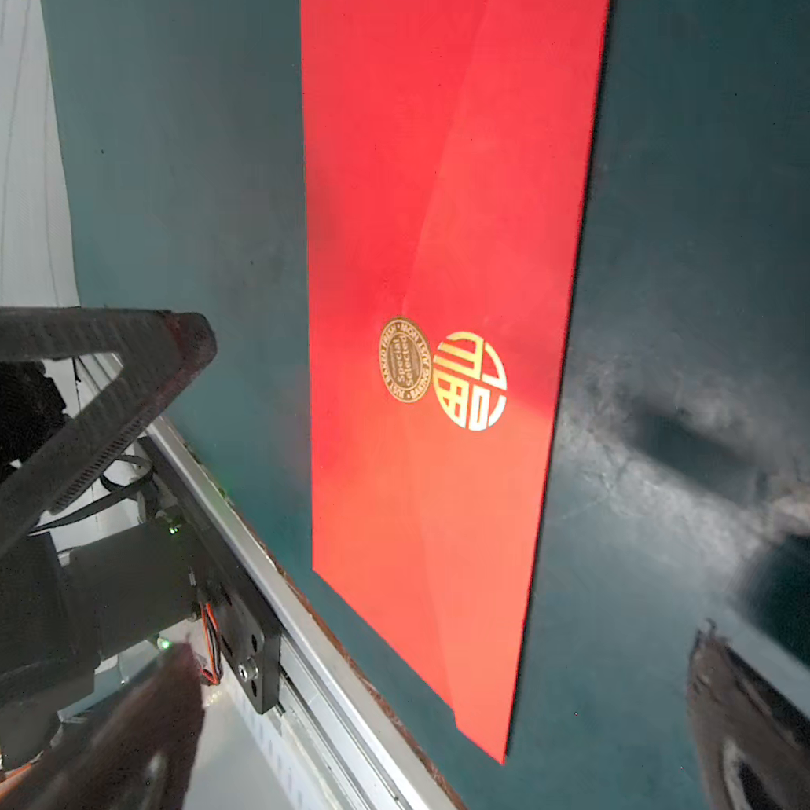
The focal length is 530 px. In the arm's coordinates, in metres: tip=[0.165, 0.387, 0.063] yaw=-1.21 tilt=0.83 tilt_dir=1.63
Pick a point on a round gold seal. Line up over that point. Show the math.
Round gold seal: pixel (401, 342)
Where the gripper would land: (588, 564)
Offset right in the picture ~ -0.066 m
Offset up in the picture ~ 0.042 m
Picture right, in the arm's axes = (cos(yaw), sin(yaw)) = (cos(-1.21), sin(-1.21)) = (0.353, -0.936)
Picture up, in the arm's axes = (-sin(yaw), cos(yaw)) = (0.936, 0.353)
Move = offset right * picture right + offset up * picture up = -0.066 * (0.353, -0.936) + 0.042 * (0.936, 0.353) = (0.016, 0.077) m
New position = tip + move = (0.165, 0.387) + (0.016, 0.077) = (0.181, 0.464) m
Length of the move = sqrt(0.016**2 + 0.077**2) = 0.079 m
Lined up already (within 0.02 m)? 0.079 >= 0.02, so no
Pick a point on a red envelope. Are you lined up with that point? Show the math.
Red envelope: pixel (454, 9)
Where the gripper would land: (588, 564)
Offset right in the picture ~ -0.043 m
Offset up in the picture ~ 0.121 m
Picture right, in the arm's axes = (cos(yaw), sin(yaw)) = (cos(-1.21), sin(-1.21)) = (0.353, -0.936)
Picture up, in the arm's axes = (-sin(yaw), cos(yaw)) = (0.936, 0.353)
Move = offset right * picture right + offset up * picture up = -0.043 * (0.353, -0.936) + 0.121 * (0.936, 0.353) = (0.098, 0.083) m
New position = tip + move = (0.165, 0.387) + (0.098, 0.083) = (0.263, 0.470) m
Length of the move = sqrt(0.098**2 + 0.083**2) = 0.128 m
Lined up (within 0.02 m)? 0.128 >= 0.02, so no
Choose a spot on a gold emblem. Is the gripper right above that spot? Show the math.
Gold emblem: pixel (470, 392)
Where the gripper would land: (588, 564)
Offset right in the picture ~ -0.038 m
Offset up in the picture ~ 0.032 m
Picture right, in the arm's axes = (cos(yaw), sin(yaw)) = (cos(-1.21), sin(-1.21)) = (0.353, -0.936)
Picture up, in the arm's axes = (-sin(yaw), cos(yaw)) = (0.936, 0.353)
Move = offset right * picture right + offset up * picture up = -0.038 * (0.353, -0.936) + 0.032 * (0.936, 0.353) = (0.017, 0.047) m
New position = tip + move = (0.165, 0.387) + (0.017, 0.047) = (0.182, 0.434) m
Length of the move = sqrt(0.017**2 + 0.047**2) = 0.050 m
Lined up (within 0.02 m)? 0.050 >= 0.02, so no
